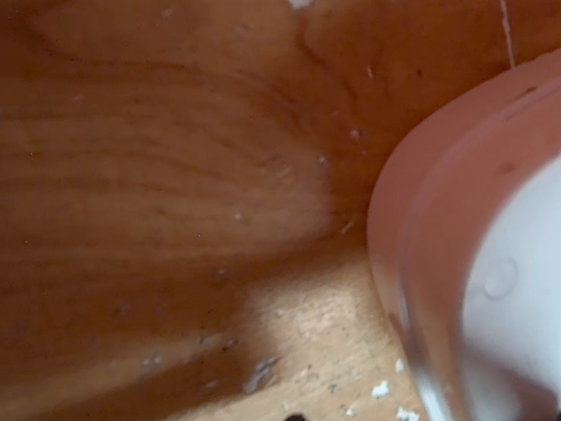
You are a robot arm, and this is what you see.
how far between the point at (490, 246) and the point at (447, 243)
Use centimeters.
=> 0.8 centimeters
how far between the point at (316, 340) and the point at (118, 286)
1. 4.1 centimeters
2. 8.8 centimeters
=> 1
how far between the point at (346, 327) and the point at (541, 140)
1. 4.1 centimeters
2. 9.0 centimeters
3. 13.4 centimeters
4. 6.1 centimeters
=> 4
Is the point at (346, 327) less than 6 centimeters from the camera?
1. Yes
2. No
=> 2
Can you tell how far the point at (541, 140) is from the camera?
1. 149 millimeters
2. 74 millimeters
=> 2
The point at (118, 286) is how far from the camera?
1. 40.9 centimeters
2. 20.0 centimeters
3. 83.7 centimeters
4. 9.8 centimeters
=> 4
